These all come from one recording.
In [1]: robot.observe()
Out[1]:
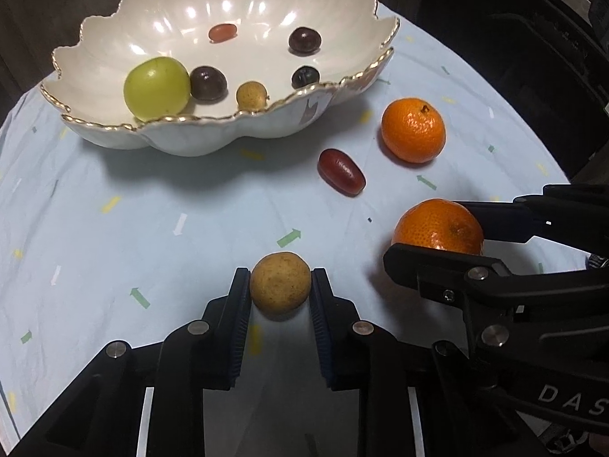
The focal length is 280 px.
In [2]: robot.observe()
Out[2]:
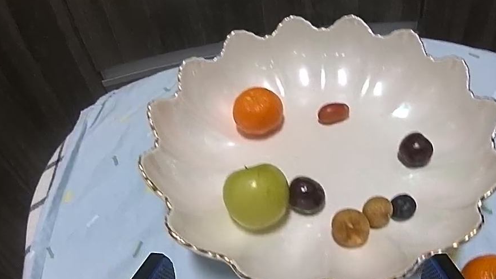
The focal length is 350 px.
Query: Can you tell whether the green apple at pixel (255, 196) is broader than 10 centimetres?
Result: no
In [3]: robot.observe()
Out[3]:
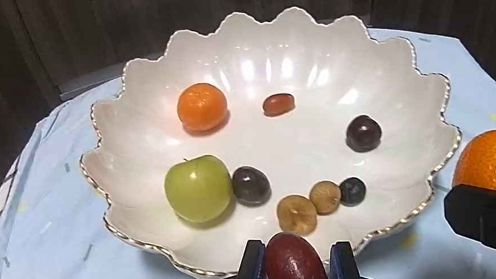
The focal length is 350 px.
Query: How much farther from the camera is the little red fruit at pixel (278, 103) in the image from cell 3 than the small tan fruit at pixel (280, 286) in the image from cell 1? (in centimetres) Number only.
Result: 21.3
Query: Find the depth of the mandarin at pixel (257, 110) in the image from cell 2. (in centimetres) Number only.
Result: 30.3
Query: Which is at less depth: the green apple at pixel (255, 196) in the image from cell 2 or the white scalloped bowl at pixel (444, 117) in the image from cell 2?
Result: green apple
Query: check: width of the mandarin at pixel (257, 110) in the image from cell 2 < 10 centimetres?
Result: yes
